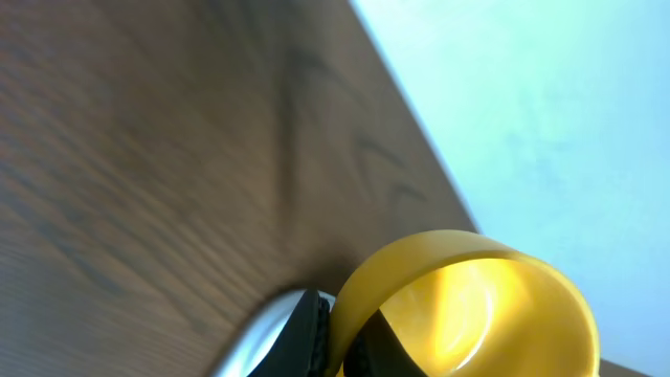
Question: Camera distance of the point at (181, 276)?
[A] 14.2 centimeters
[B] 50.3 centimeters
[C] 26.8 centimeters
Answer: C

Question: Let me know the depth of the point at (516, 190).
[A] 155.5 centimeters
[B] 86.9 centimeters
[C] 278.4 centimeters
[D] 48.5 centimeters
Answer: D

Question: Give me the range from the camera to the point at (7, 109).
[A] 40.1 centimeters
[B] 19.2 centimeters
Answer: B

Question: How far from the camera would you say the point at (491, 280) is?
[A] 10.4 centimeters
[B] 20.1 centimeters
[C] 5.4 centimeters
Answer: A

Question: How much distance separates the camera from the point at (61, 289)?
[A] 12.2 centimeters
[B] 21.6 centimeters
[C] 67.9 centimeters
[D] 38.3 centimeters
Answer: B

